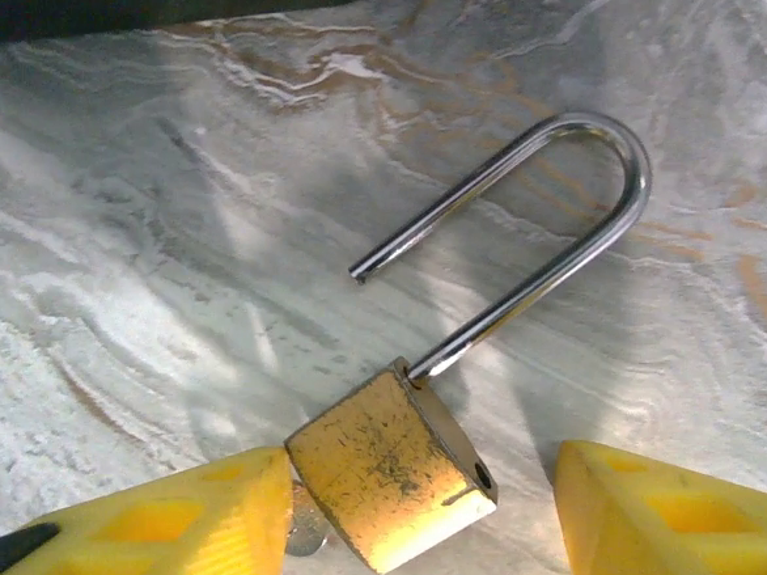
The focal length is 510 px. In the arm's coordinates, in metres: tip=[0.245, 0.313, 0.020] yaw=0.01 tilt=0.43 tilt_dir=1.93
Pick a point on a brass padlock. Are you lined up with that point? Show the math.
Brass padlock: at (388, 464)
Where the gripper would land: (426, 469)
Gap right in the image ≈ -0.005 m
Gap up in the image ≈ 0.003 m
Image right, in the arm's axes = (cos(yaw), sin(yaw)) = (cos(0.01), sin(0.01)) = (1.000, 0.010)
Image up, in the arm's axes = (-sin(yaw), cos(yaw)) = (-0.010, 1.000)
Move = gap right × image right + gap up × image up = -0.005 × (1.000, 0.010) + 0.003 × (-0.010, 1.000) = (-0.005, 0.003) m
Target = tip + move = (0.245, 0.313) + (-0.005, 0.003) = (0.240, 0.316) m
Distance to move = √((-0.005)² + 0.003²) = 0.006 m
Lined up (within 0.02 m)? 0.006 < 0.02, so yes
